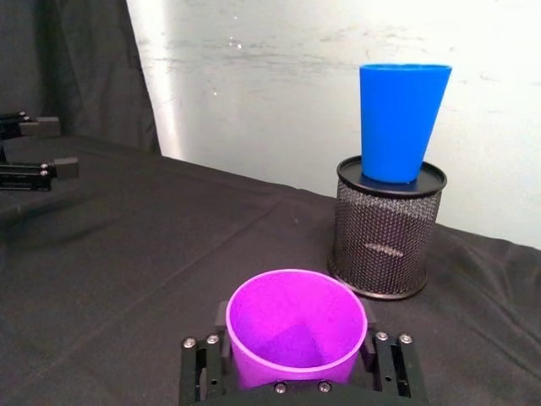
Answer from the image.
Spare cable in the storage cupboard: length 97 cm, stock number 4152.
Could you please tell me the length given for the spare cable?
97 cm
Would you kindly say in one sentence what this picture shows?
The picture shows a purple cup at a black gripper, with a blue cup standing on a black mesh holder nearby on a dark cloth.
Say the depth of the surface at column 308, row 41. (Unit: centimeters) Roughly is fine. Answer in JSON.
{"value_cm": 69}
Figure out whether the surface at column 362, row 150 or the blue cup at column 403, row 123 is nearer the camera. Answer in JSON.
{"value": "blue cup at column 403, row 123"}
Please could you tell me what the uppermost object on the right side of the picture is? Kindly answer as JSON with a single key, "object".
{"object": "blue cup"}
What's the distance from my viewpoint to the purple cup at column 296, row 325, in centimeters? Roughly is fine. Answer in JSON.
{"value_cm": 16}
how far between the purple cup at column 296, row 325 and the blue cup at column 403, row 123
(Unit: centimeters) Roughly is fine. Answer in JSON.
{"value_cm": 15}
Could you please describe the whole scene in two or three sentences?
A purple cup sits between the black gripper fingers at the bottom of the picture, above a surface covered in dark cloth. To the right, a blue cup stands on top of a black mesh holder, in front of a pale, scuffed wall. Part of another black mechanical device is visible at the left edge, with dark fabric hanging behind it.
